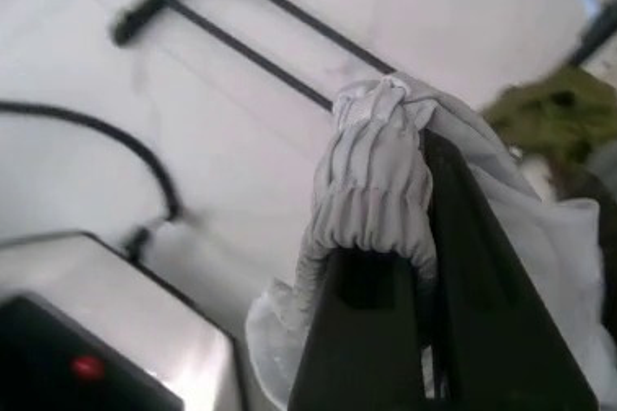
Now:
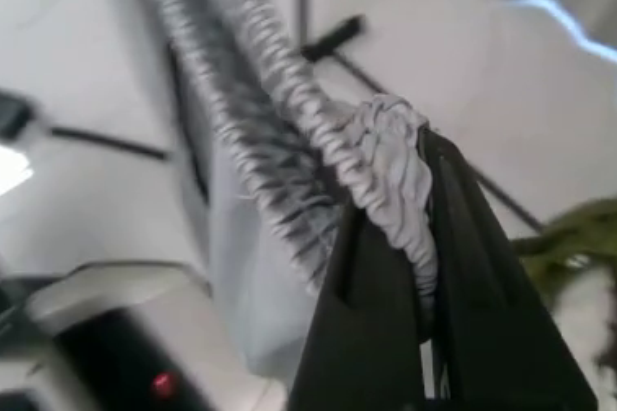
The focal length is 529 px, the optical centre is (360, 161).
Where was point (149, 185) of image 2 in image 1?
[30, 147]
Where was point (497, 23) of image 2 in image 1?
out of view
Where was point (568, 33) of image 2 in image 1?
out of view
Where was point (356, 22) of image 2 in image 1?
out of view
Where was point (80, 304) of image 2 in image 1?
out of view
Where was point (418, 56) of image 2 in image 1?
out of view
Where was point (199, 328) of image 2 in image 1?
[117, 298]
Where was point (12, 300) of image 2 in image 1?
out of view
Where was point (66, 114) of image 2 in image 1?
out of view
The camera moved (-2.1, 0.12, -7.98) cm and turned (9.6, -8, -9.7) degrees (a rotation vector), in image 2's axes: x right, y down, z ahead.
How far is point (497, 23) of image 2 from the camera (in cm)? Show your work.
In image 1: out of view, so can't triangulate
Depth by eye ≈ 143.2 cm
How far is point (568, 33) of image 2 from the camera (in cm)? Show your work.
In image 1: out of view, so can't triangulate
Depth by eye ≈ 143.9 cm
